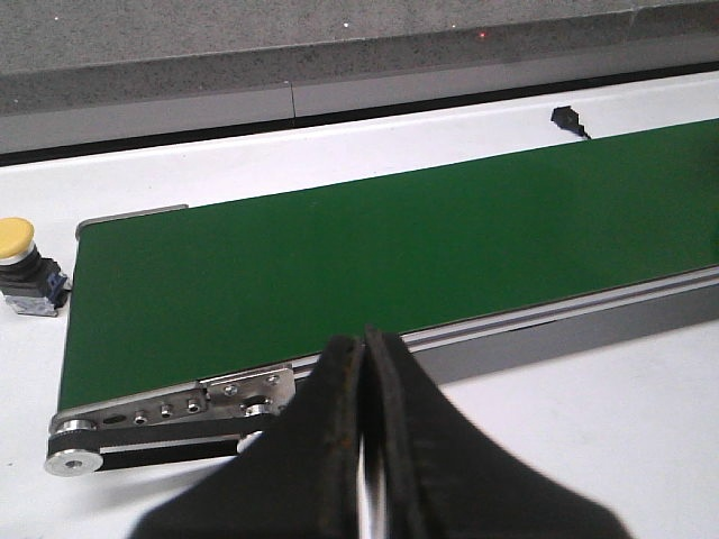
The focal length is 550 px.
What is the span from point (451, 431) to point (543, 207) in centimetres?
36.3

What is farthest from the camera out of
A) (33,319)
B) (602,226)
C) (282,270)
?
(33,319)

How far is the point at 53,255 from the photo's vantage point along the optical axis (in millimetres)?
479

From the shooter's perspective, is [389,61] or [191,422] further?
[389,61]

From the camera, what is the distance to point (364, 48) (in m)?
0.55

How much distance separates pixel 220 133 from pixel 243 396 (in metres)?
0.35

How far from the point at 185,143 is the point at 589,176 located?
40.2cm

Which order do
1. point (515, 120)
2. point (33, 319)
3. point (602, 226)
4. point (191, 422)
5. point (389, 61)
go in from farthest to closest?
point (515, 120) → point (389, 61) → point (33, 319) → point (602, 226) → point (191, 422)

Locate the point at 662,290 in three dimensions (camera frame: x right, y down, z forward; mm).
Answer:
(203, 31, 374)

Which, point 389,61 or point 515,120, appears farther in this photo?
point 515,120

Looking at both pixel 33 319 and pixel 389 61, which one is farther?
pixel 389 61

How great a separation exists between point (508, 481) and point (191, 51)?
1.766ft

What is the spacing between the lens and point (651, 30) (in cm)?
61.4

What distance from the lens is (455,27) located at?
1.845 feet

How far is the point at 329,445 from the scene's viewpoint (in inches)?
2.90

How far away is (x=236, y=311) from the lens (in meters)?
0.35

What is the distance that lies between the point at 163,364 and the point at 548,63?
526 millimetres

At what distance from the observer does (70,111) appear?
0.54m

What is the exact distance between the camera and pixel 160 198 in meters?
0.53

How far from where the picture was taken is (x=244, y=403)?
330 mm

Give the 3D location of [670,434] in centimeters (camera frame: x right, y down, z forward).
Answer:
(20.3, 12.5, 36.5)

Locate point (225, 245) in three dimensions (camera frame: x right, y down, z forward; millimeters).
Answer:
(-96, 1, 389)

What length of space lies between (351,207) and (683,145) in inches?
11.25
